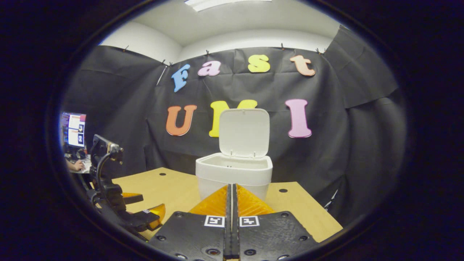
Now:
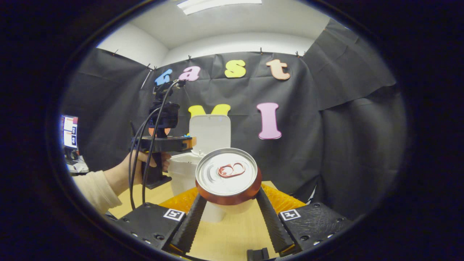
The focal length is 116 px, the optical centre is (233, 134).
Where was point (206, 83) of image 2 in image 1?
[228, 77]
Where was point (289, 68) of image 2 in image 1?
[313, 64]
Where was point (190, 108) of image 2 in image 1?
[212, 104]
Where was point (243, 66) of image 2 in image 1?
[266, 61]
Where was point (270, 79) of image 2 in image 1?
[296, 74]
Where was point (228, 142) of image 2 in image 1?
[267, 140]
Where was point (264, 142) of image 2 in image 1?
[294, 140]
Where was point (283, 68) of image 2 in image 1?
[307, 64]
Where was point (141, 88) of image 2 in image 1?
[157, 84]
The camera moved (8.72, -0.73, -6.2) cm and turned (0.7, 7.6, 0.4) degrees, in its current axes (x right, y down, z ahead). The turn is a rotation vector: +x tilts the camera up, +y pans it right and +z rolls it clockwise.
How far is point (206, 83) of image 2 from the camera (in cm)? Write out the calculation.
In image 1: (228, 77)
Lens distortion: too large to triangulate
Depth ≈ 91.7 cm
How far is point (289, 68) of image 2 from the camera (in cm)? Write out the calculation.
In image 1: (313, 64)
Lens distortion: too large to triangulate
Depth ≈ 78.7 cm
